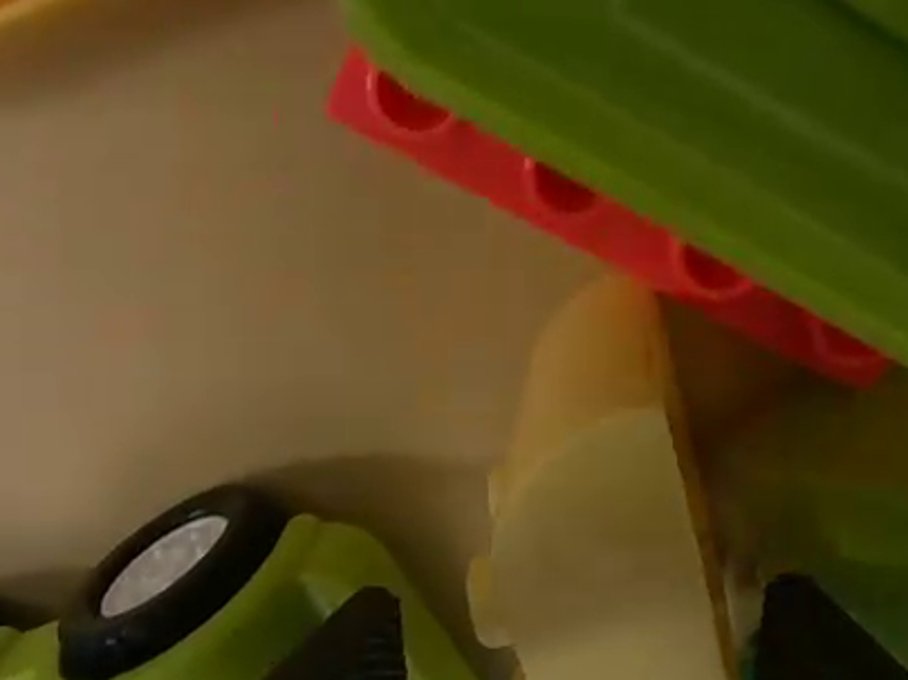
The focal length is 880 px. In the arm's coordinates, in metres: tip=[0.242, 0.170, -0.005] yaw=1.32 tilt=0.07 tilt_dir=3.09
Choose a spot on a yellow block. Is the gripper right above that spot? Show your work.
Yellow block: at (617, 645)
Spot straight below the gripper: (584, 631)
Gap right in the image ≈ 0.004 m
Gap up in the image ≈ 0.006 m
Image right, in the arm's axes = (cos(yaw), sin(yaw)) = (cos(1.32), sin(1.32)) = (0.248, 0.969)
Image up, in the arm's axes = (-sin(yaw), cos(yaw)) = (-0.969, 0.248)
Move = gap right × image right + gap up × image up = 0.004 × (0.248, 0.969) + 0.006 × (-0.969, 0.248) = (-0.005, 0.005) m
Goal = tip + move = (0.242, 0.170) + (-0.005, 0.005) = (0.237, 0.175) m
Length of the move = √((-0.005)² + 0.005²) = 0.007 m
Lined up (within 0.02 m)? 0.007 < 0.02, so yes
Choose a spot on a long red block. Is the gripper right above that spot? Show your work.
Long red block: at (572, 216)
Spot straight below the gripper: (584, 631)
Gap right in the image ≈ -0.001 m
Gap up in the image ≈ 0.045 m
Image right, in the arm's axes = (cos(yaw), sin(yaw)) = (cos(1.32), sin(1.32)) = (0.248, 0.969)
Image up, in the arm's axes = (-sin(yaw), cos(yaw)) = (-0.969, 0.248)
Move = gap right × image right + gap up × image up = -0.001 × (0.248, 0.969) + 0.045 × (-0.969, 0.248) = (-0.044, 0.010) m
Goal = tip + move = (0.242, 0.170) + (-0.044, 0.010) = (0.198, 0.180) m
Length of the move = √((-0.044)² + 0.010²) = 0.045 m
Lined up (within 0.02 m)? 0.045 ≥ 0.02, so no
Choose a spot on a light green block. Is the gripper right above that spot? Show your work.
Light green block: at (897, 553)
Spot straight below the gripper: (584, 631)
Gap right in the image ≈ 0.030 m
Gap up in the image ≈ 0.015 m
Image right, in the arm's axes = (cos(yaw), sin(yaw)) = (cos(1.32), sin(1.32)) = (0.248, 0.969)
Image up, in the arm's axes = (-sin(yaw), cos(yaw)) = (-0.969, 0.248)
Move = gap right × image right + gap up × image up = 0.030 × (0.248, 0.969) + 0.015 × (-0.969, 0.248) = (-0.007, 0.033) m
Goal = tip + move = (0.242, 0.170) + (-0.007, 0.033) = (0.235, 0.203) m
Length of the move = √((-0.007)² + 0.033²) = 0.034 m
Lined up (within 0.02 m)? 0.034 ≥ 0.02, so no
